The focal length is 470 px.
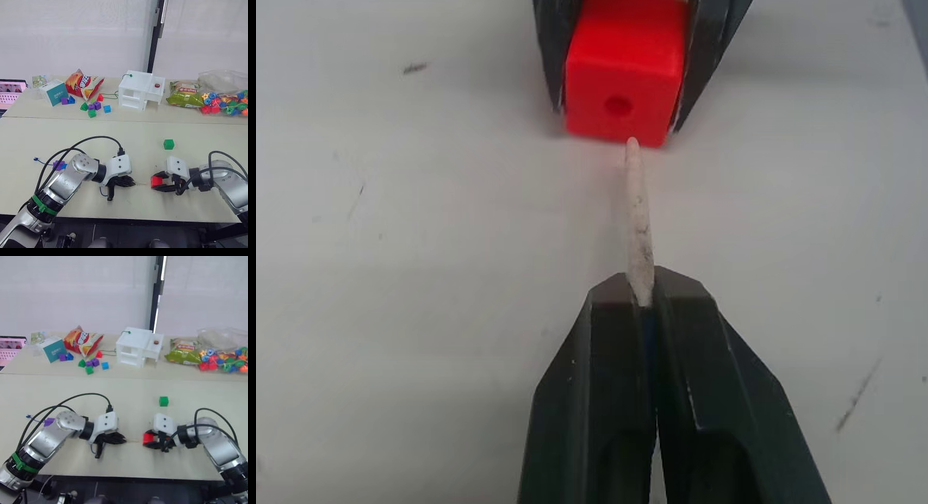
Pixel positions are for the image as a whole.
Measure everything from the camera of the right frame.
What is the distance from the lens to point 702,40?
119 mm

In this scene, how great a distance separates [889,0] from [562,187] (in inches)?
6.01

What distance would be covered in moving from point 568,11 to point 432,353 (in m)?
0.094

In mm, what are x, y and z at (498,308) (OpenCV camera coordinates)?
(-24, 14, 120)

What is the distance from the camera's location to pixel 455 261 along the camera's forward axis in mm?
126

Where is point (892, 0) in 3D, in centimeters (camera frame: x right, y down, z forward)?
(11.8, -9.8, 17.6)

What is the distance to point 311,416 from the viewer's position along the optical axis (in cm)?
10.8

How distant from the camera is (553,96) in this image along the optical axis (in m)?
0.134

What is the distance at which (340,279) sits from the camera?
0.123 metres

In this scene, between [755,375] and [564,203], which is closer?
[755,375]

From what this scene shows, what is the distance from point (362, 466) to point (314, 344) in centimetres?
3.3

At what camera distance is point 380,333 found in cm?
11.7

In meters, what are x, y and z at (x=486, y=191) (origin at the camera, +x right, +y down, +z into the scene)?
(-0.031, -0.018, 0.136)

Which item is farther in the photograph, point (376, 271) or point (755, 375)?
point (376, 271)

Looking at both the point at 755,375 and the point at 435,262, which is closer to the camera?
the point at 755,375

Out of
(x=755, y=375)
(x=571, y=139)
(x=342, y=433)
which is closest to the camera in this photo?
(x=755, y=375)

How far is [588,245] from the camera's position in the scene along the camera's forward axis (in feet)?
0.420

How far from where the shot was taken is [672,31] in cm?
12.3

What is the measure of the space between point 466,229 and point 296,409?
0.193 ft

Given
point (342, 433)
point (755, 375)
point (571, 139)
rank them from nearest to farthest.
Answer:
point (755, 375)
point (342, 433)
point (571, 139)

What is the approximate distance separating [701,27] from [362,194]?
10.5cm

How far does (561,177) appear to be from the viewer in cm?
13.8

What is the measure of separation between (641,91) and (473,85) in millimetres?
62
